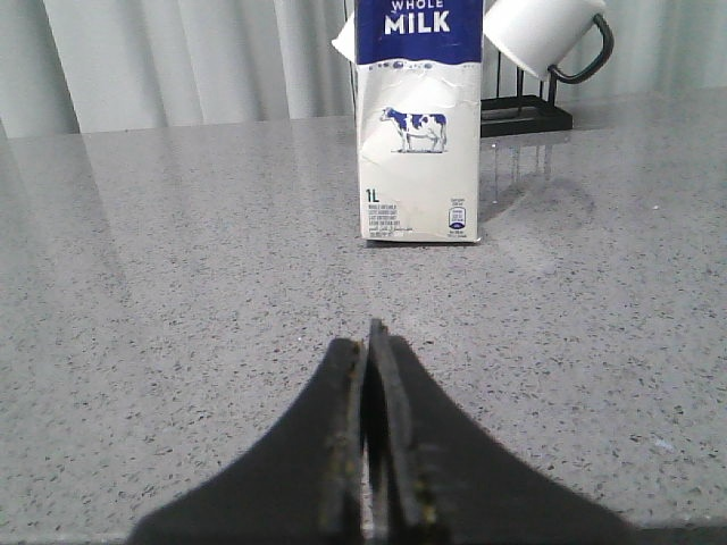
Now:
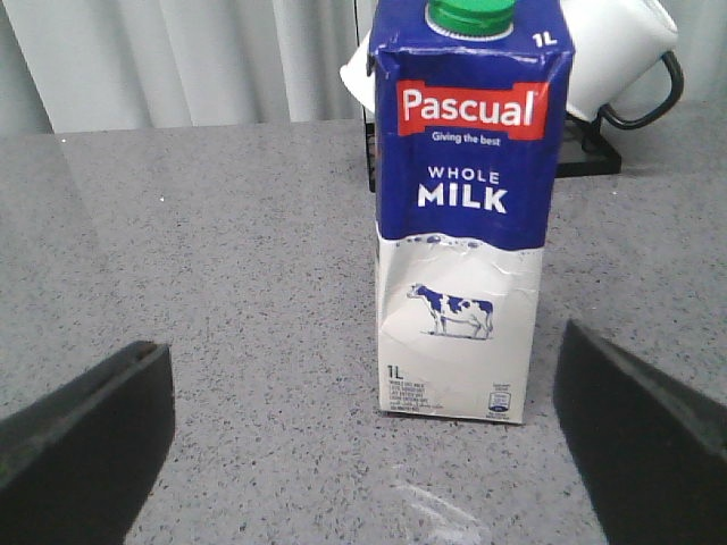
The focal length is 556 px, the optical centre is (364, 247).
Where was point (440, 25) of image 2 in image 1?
out of view
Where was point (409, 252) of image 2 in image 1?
[380, 77]
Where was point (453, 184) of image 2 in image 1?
[411, 14]
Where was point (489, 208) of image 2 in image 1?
[437, 30]
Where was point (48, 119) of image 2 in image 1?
[76, 122]
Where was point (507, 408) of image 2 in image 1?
[463, 224]
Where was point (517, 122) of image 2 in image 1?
out of view
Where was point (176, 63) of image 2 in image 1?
[193, 67]
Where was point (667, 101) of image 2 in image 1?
[598, 57]
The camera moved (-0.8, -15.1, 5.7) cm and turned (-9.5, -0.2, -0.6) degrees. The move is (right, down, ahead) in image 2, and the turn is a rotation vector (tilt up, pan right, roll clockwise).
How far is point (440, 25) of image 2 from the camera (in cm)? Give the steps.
Same point in image 1: out of view, so can't triangulate
Depth by eye ≈ 19.9 cm
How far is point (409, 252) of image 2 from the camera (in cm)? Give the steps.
Same point in image 1: (380, 77)
Lens distortion: small
With the camera's turn undone = (380, 77) rotated by (9.5, 0.2, 0.6) degrees = (386, -30)
Shift in y = -30 - 252 = -282 px
Pixels from centre = -30 - 247 = -277 px
Depth = (focal length × move down - pixels from centre × move ahead) / shift = (556 × (-15.1) - (-277) × 5.7) / (-282) = (-8395.6 - (-1578.9)) / (-282) = -6816.7 / (-282) = 24.2 cm
